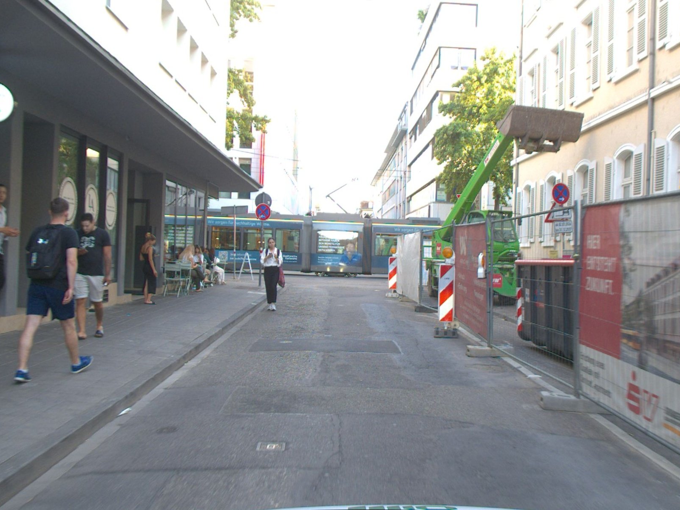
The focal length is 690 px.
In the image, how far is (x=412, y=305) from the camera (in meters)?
19.2

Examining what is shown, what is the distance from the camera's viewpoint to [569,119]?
1839 centimetres

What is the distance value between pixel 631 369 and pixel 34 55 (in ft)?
25.9

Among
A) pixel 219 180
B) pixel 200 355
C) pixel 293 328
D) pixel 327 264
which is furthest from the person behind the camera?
pixel 327 264

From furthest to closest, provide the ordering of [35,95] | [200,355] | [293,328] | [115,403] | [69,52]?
[293,328], [35,95], [200,355], [69,52], [115,403]

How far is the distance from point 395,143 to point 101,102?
69.0 m

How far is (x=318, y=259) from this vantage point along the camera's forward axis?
39.0m

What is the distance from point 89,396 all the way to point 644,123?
13.6m

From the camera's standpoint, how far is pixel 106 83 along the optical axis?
1018cm

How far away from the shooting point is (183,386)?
7.72m

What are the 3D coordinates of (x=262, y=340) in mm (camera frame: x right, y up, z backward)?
(-1256, -1325, -11225)

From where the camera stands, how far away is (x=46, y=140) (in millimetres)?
11373

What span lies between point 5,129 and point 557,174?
16712 mm

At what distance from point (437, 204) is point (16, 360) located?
4357cm

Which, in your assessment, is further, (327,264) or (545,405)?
(327,264)

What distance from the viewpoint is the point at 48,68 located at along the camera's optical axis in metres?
9.53

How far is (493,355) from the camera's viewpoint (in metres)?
10.2

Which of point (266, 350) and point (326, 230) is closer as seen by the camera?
point (266, 350)

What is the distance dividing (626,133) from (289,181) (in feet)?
151

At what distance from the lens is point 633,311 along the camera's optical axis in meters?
5.63

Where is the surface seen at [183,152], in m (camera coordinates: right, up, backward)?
(-3.99, 2.49, -17.68)

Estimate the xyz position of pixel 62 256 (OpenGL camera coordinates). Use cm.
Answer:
(-281, -2, -706)

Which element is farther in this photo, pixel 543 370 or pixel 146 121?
pixel 146 121
